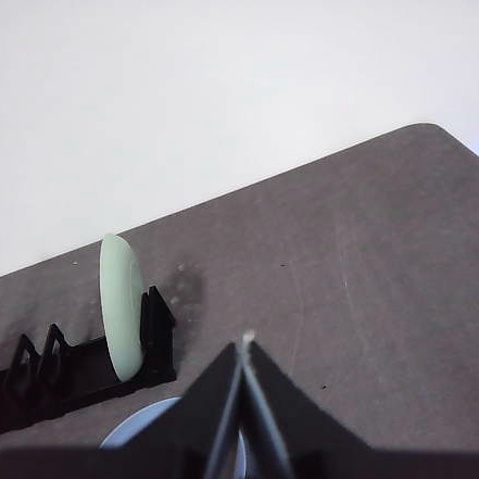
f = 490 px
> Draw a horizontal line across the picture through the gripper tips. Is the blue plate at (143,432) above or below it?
below
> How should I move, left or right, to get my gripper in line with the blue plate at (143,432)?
left
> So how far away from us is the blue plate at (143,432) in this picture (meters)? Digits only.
0.083
